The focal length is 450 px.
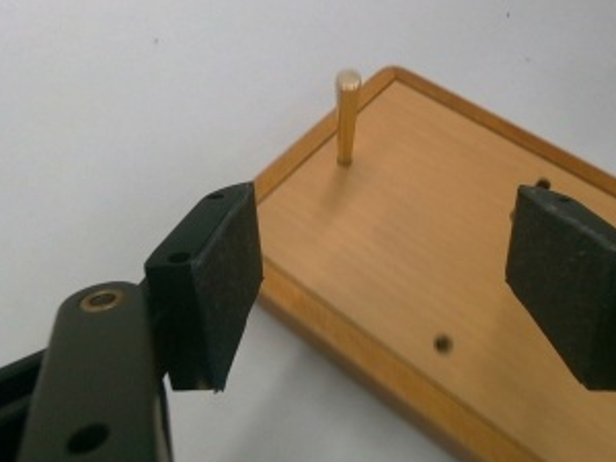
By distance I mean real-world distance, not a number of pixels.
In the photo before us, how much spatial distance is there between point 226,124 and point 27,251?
0.093m

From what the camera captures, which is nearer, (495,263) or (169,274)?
(169,274)

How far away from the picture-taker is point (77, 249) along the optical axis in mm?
176

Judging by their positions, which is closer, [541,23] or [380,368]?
[380,368]

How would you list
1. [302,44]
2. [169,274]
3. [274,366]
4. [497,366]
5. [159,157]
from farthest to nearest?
[302,44] > [159,157] > [274,366] > [497,366] > [169,274]

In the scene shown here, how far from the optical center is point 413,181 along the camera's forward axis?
162mm

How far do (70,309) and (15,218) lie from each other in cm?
13.7

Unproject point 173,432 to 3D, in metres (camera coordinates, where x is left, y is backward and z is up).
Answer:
(0.040, -0.140, -0.061)

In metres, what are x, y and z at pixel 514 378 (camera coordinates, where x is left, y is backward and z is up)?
(-0.060, -0.123, -0.043)

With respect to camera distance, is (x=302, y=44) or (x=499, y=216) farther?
(x=302, y=44)

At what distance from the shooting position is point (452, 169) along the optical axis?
0.165m

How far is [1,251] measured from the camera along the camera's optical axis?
17.6 cm

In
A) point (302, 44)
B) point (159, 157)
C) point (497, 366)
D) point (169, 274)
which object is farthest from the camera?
point (302, 44)

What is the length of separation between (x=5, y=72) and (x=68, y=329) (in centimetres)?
21.8

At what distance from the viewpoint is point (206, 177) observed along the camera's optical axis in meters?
0.193

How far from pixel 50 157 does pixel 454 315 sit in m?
0.177

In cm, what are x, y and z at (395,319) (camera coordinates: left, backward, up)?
(-2.7, -13.4, -2.7)

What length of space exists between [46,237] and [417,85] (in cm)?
16.1

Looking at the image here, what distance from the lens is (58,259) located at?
173 mm

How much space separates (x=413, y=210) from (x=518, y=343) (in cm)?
5.6

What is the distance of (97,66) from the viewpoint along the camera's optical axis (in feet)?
0.762

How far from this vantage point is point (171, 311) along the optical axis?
73 millimetres

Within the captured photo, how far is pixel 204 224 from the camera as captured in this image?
83 mm
